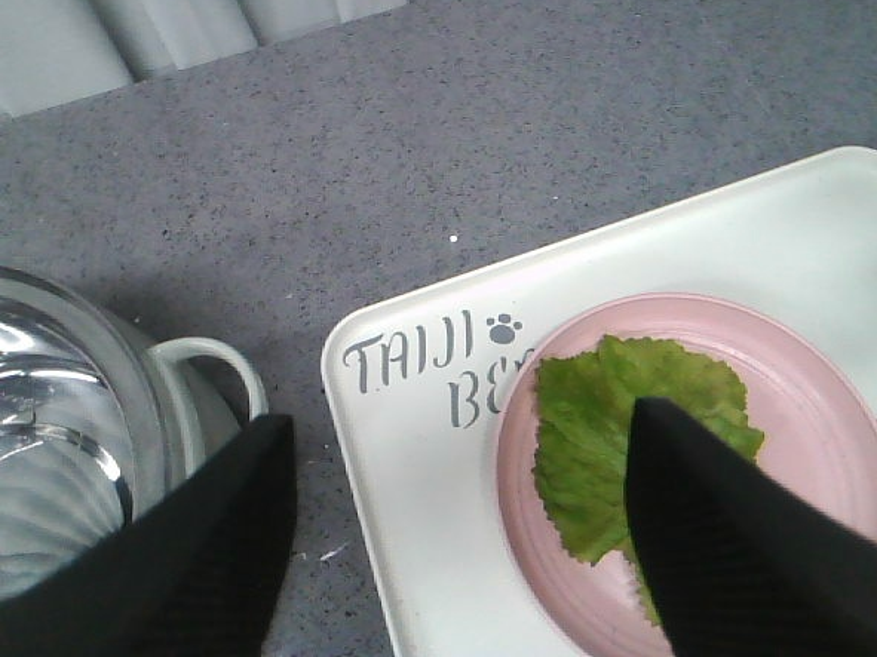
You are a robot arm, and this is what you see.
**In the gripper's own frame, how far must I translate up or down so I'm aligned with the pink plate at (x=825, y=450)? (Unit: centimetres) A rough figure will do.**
Move 16 centimetres down.

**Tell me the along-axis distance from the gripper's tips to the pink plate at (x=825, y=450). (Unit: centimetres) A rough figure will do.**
Looks like 23 centimetres.

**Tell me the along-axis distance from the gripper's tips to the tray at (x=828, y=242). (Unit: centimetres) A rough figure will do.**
Looks like 32 centimetres.

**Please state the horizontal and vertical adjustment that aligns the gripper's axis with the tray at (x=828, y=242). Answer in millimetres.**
Move the gripper 228 millimetres right and 76 millimetres down.

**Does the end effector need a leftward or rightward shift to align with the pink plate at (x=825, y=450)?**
Confirmed: right.

